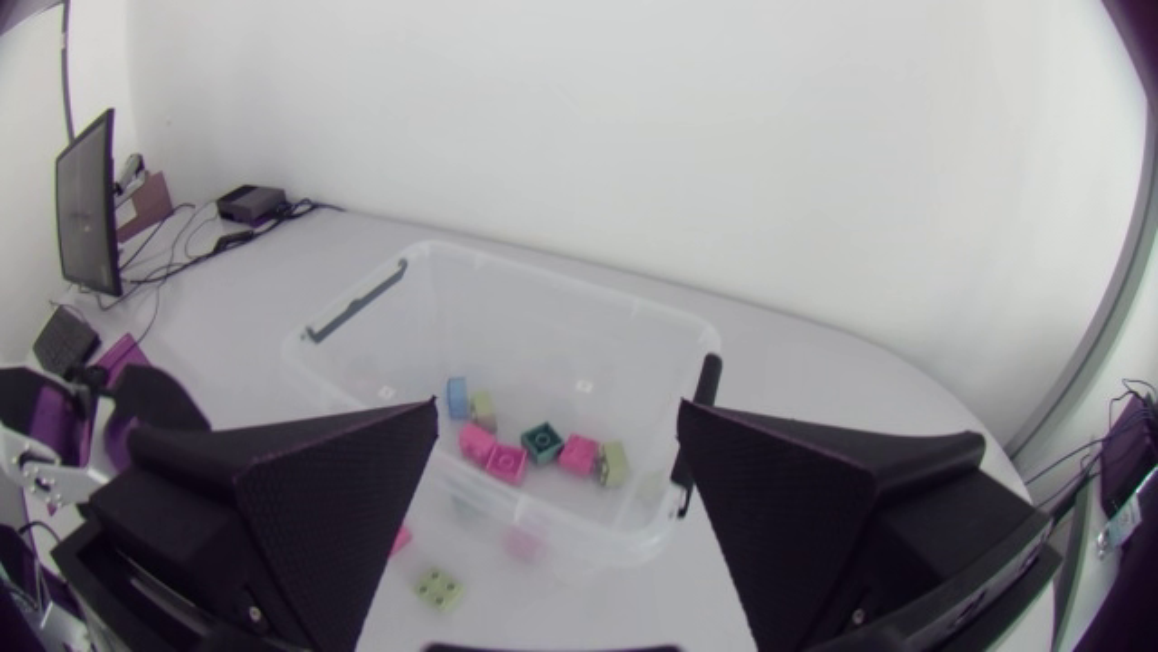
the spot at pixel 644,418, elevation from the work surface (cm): 7
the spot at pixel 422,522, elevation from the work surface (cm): 0
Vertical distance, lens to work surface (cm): 36
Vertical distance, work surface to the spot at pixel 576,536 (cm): 17
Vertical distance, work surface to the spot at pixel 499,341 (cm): 10
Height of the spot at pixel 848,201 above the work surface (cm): 21
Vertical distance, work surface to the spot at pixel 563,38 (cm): 36
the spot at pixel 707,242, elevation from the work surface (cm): 8
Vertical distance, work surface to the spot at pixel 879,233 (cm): 18
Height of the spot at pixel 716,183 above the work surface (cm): 18
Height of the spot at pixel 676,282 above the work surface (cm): 0
